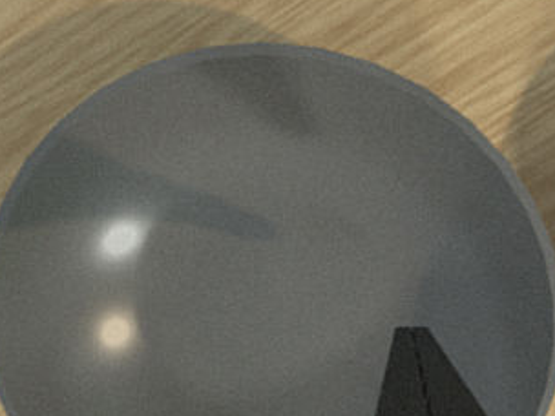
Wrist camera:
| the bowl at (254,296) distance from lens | 0.180 m |
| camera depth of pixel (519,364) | 0.141 m |
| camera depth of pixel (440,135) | 0.132 m |
